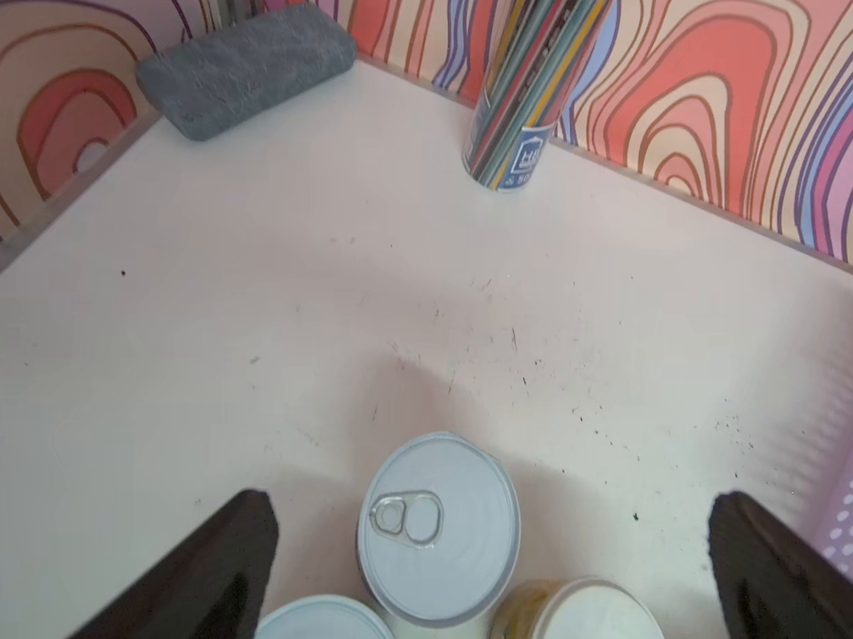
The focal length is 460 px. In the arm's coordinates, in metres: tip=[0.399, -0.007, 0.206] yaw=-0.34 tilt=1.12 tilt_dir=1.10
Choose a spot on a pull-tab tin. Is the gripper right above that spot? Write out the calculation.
Pull-tab tin: at (438, 526)
Where the gripper would land: (404, 571)
Error right in the picture ~ 0.013 m
Error up in the picture ~ 0.016 m
Picture right, in the arm's axes = (cos(yaw), sin(yaw)) = (cos(-0.34), sin(-0.34)) = (0.943, -0.333)
Picture up, in the arm's axes = (-sin(yaw), cos(yaw)) = (0.333, 0.943)
Move = error right * picture right + error up * picture up = 0.013 * (0.943, -0.333) + 0.016 * (0.333, 0.943) = (0.018, 0.011) m
Target = tip + move = (0.399, -0.007) + (0.018, 0.011) = (0.417, 0.004) m
Distance to move = sqrt(0.018**2 + 0.011**2) = 0.021 m
Lined up (within 0.02 m)? 0.021 >= 0.02, so no
